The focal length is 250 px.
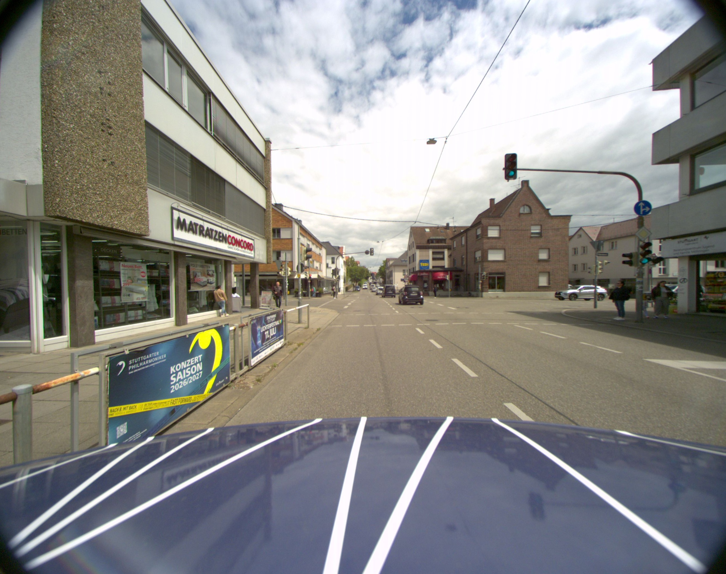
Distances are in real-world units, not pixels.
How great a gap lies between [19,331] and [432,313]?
14.7 metres

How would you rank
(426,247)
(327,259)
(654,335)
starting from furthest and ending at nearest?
(327,259)
(426,247)
(654,335)

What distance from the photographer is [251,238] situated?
1367cm

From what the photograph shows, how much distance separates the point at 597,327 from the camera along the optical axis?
988 cm

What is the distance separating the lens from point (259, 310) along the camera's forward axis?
15697mm

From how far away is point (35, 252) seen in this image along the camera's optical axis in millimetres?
5431

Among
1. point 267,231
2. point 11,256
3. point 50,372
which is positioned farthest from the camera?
point 267,231

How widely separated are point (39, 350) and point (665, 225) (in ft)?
73.1

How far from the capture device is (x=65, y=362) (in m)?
5.46

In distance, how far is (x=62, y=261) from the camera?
5.90 meters

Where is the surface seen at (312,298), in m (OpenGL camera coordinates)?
(-6.42, -1.03, -31.30)

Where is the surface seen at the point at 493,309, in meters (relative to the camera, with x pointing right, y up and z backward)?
(8.90, -1.31, -17.60)

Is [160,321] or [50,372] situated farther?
[160,321]

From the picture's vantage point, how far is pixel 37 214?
16.7 ft

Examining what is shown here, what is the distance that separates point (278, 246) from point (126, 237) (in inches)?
1000

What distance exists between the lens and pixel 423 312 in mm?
15803

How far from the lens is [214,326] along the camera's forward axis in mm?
10019

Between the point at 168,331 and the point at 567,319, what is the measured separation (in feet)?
55.0

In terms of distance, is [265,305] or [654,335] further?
[265,305]

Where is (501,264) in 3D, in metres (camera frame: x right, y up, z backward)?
(17.12, 3.19, -31.75)

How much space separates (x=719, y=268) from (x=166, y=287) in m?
53.3

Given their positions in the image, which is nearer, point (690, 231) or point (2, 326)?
point (2, 326)

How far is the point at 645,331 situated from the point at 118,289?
17181 millimetres
